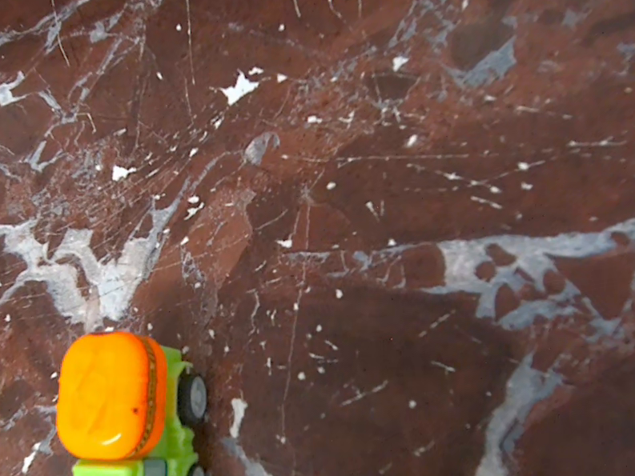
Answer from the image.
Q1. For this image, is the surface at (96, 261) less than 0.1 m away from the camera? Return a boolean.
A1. False

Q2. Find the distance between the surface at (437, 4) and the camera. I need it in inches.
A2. 6.9 in.

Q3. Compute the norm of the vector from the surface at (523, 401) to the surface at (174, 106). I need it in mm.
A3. 137 mm.

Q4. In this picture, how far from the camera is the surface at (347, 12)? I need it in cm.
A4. 18.1 cm.

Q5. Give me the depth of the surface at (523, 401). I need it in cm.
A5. 13.9 cm.

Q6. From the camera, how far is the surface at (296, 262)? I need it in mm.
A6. 161 mm.

